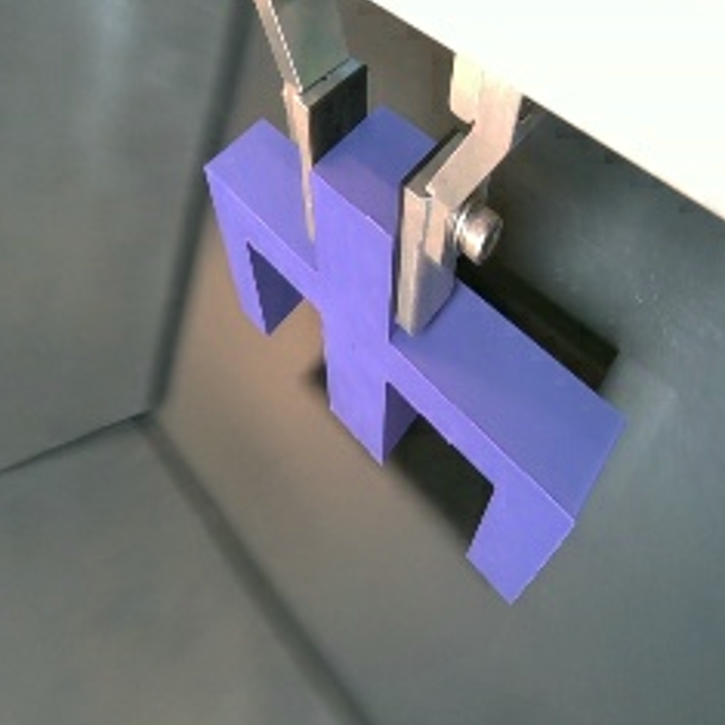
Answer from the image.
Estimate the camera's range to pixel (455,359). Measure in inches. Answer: 5.8
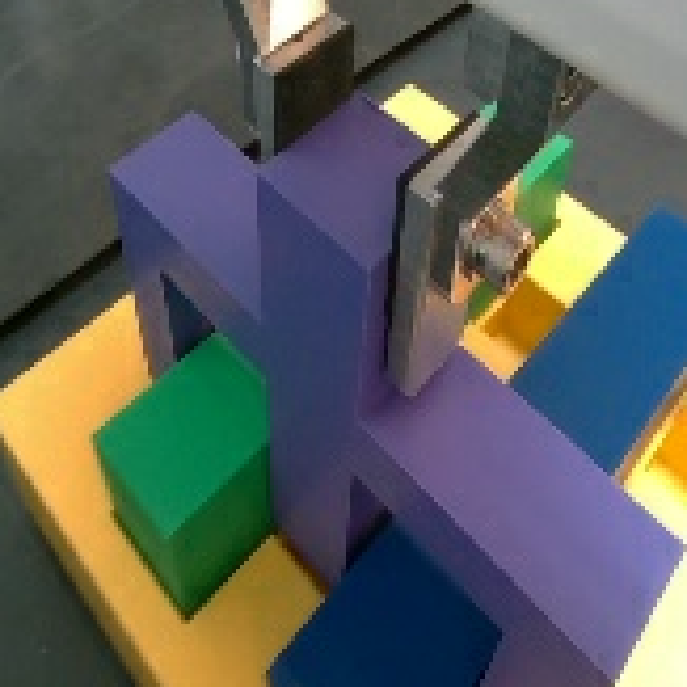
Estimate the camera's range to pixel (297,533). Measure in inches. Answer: 7.7
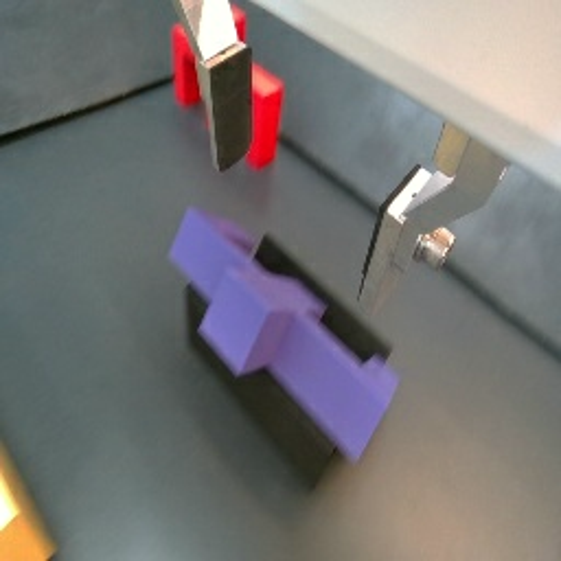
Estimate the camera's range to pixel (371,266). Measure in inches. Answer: 4.7
